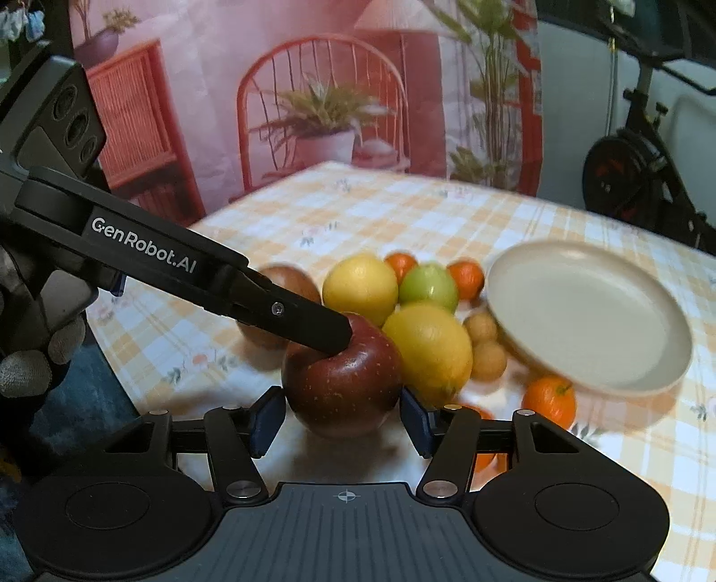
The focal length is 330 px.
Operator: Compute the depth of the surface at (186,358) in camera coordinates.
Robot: 25.9 centimeters.
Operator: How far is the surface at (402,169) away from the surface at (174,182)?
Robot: 56.2 centimeters.
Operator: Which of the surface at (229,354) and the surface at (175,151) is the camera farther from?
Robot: The surface at (175,151).
